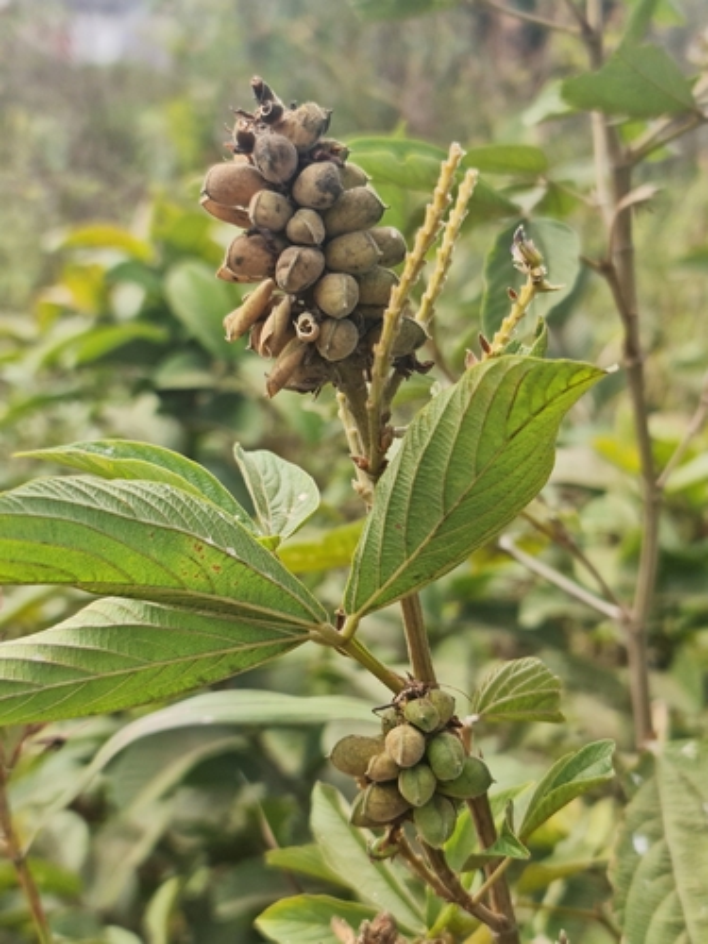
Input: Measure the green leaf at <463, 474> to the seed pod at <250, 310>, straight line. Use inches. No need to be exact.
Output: 2 in
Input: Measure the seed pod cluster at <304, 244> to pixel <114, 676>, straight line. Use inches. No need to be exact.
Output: 4 in
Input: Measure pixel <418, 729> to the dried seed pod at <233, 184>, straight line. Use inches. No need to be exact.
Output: 4 in
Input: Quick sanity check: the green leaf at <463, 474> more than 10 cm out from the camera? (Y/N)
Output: Y
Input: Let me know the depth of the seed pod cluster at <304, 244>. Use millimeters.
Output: 252 mm
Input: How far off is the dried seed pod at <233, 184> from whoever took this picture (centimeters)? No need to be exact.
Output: 25 cm
